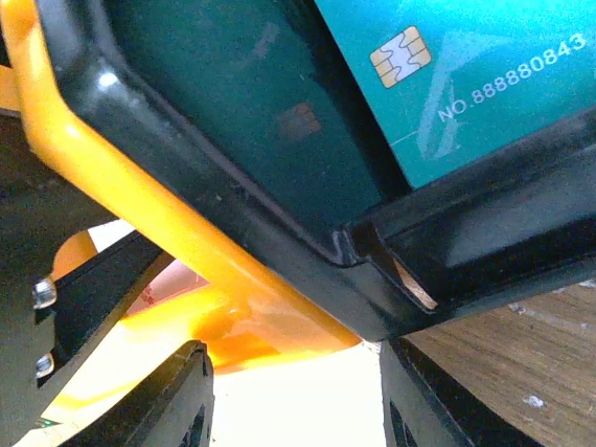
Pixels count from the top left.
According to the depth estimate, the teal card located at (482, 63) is 7.8 cm from the camera.
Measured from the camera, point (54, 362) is 8.0 cm away.
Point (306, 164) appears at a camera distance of 6.4 cm.
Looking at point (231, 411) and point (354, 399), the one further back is point (231, 411).
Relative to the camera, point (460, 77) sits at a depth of 8.0 cm.
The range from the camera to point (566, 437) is 8.6 cm.
